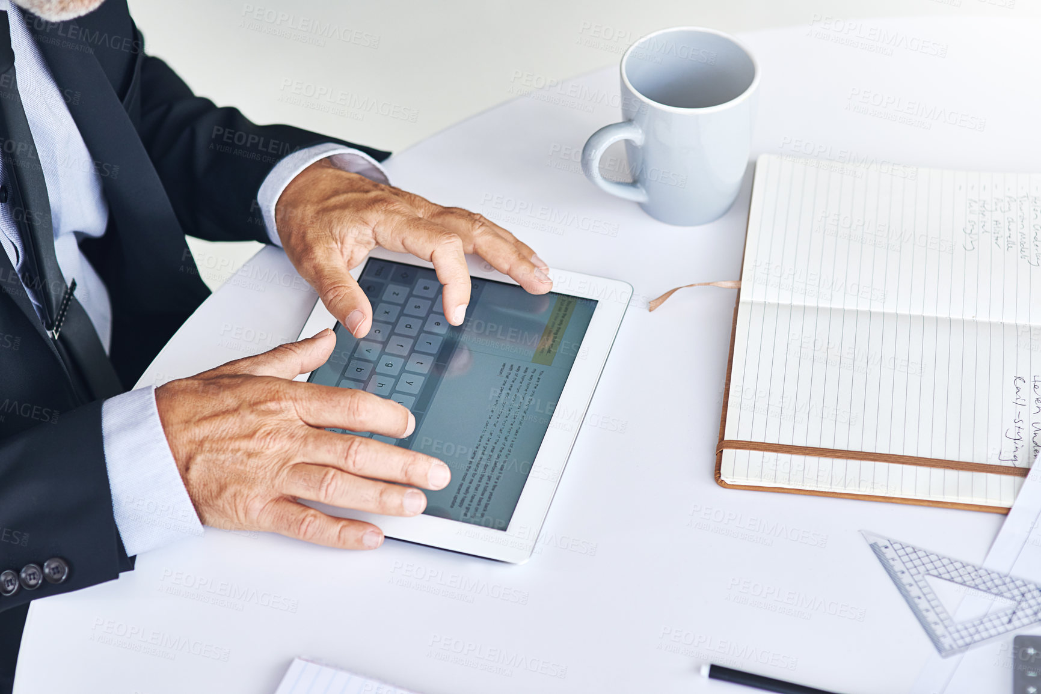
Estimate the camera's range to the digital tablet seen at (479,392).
91.8 centimetres
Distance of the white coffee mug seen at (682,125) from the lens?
92.8 centimetres
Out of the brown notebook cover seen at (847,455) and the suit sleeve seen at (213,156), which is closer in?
The brown notebook cover
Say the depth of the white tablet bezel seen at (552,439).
89.0 centimetres
